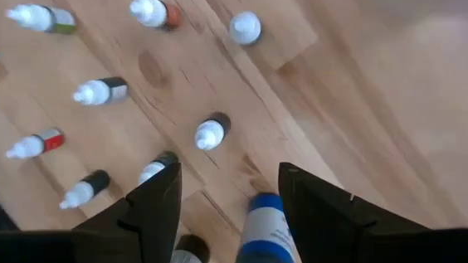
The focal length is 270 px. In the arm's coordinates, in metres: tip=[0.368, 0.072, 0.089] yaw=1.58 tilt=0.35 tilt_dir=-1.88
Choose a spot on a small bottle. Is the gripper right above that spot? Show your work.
Small bottle: pixel (93, 183)
Going straight down, the gripper lands at: (265, 121)
Error right in the picture ≈ -0.139 m
Error up in the picture ≈ -0.061 m
Picture right, in the arm's axes = (cos(yaw), sin(yaw)) = (cos(1.58), sin(1.58)) = (-0.009, 1.000)
Picture up, in the arm's axes = (-sin(yaw), cos(yaw)) = (-1.000, -0.009)
Move = error right × picture right + error up × picture up = -0.139 × (-0.009, 1.000) + (-0.061) × (-1.000, -0.009) = (0.062, -0.138) m
Goal = tip + move = (0.368, 0.072) + (0.062, -0.138) = (0.430, -0.066) m
Distance to move = √(0.062² + (-0.138)²) = 0.151 m
Lined up (within 0.02 m)? 0.151 ≥ 0.02, so no
